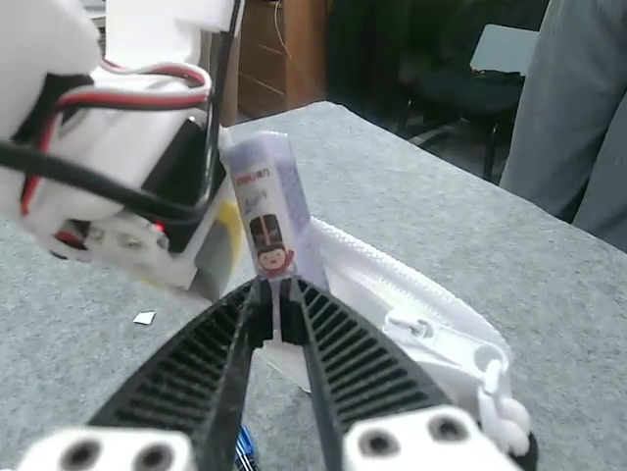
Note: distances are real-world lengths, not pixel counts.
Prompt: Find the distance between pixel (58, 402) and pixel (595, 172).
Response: approximately 0.792 metres

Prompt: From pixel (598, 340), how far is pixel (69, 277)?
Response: approximately 0.458 metres

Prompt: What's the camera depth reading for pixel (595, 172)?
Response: approximately 0.726 metres

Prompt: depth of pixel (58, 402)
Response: approximately 0.308 metres

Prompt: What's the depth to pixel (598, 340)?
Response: approximately 0.363 metres

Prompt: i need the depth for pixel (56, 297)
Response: approximately 0.388 metres

